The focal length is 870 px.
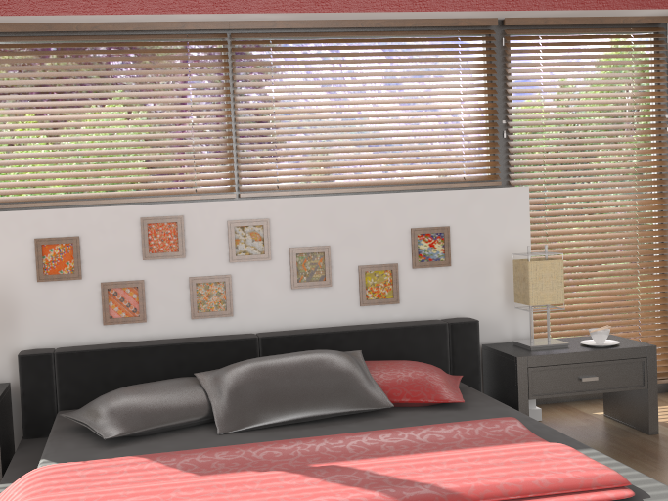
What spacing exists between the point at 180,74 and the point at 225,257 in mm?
992

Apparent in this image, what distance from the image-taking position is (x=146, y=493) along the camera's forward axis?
243 centimetres

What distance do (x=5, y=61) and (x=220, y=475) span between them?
249 centimetres

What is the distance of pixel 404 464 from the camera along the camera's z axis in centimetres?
263

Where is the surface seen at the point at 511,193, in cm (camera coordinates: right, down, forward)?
(89, -29, 444)

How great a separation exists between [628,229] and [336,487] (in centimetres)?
305

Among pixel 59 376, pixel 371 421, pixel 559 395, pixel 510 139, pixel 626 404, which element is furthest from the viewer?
pixel 510 139

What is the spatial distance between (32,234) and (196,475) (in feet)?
5.71

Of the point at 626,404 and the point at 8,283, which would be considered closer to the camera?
the point at 8,283

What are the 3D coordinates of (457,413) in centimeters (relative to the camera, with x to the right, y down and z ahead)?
(49, 64, 345)

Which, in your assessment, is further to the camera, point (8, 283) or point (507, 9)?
point (507, 9)

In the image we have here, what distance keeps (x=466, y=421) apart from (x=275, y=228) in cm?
146

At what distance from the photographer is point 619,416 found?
441cm

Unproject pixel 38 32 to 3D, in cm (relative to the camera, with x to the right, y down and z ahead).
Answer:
(-144, -106, 417)

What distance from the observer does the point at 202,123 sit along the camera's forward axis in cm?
440

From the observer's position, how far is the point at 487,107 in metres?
4.67

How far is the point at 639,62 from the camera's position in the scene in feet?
16.0

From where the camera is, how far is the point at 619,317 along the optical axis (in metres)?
4.92

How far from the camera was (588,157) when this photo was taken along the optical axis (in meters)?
4.90

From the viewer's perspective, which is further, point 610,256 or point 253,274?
point 610,256

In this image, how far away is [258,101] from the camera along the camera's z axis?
4.46m

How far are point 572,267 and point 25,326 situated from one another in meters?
2.90

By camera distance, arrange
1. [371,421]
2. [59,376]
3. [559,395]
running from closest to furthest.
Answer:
[371,421], [59,376], [559,395]
